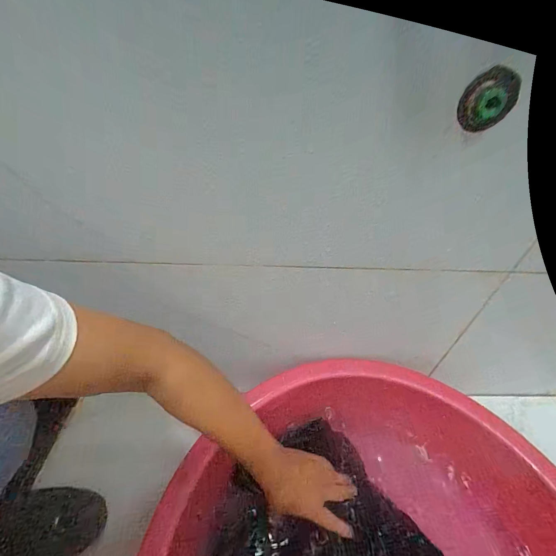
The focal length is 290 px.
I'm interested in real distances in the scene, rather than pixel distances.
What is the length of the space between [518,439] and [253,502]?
1.228 ft

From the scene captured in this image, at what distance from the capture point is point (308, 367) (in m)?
0.462

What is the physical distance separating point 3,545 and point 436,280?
2.180ft

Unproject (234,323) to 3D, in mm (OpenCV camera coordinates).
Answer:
(-65, 68, 438)

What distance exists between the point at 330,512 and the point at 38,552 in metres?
0.399

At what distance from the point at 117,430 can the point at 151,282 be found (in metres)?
0.292

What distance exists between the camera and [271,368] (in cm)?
48.8

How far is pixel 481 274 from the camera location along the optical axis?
36.4cm

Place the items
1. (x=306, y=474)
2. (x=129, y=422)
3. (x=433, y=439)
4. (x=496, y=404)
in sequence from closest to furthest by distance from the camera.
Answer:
1. (x=306, y=474)
2. (x=433, y=439)
3. (x=129, y=422)
4. (x=496, y=404)

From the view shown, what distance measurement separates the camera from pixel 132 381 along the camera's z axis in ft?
0.884

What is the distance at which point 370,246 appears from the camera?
1.099 feet

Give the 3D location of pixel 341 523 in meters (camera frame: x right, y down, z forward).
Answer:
(0.086, 0.333, 0.398)

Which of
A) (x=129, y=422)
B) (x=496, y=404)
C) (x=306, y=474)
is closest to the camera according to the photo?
(x=306, y=474)

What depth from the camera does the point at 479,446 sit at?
1.380ft

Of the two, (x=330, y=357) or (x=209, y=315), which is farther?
(x=330, y=357)

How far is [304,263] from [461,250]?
7.13 inches

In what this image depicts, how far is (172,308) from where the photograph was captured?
415 millimetres

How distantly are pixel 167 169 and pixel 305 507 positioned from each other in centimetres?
42.0

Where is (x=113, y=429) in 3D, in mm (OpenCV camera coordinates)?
(-274, 253, 490)

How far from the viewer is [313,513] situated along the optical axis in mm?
379

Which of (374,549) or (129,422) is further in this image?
(129,422)

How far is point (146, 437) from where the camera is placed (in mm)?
497
